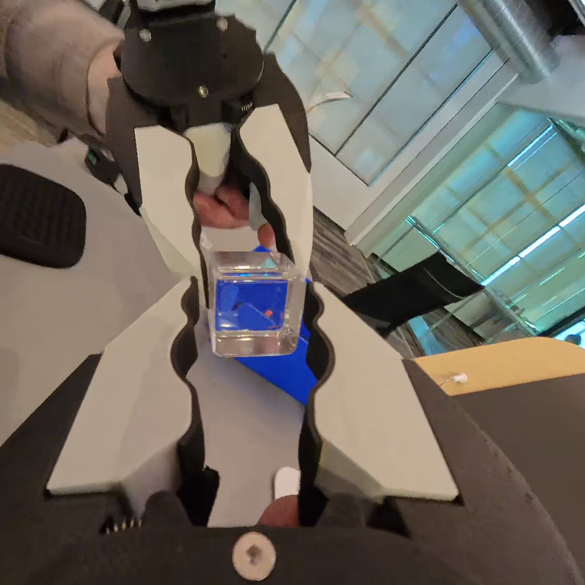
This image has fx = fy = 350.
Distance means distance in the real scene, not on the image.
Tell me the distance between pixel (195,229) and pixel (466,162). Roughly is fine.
about 228 inches
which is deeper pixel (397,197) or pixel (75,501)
pixel (397,197)
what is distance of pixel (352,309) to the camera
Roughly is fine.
about 56 inches
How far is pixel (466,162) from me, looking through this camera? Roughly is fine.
about 204 inches
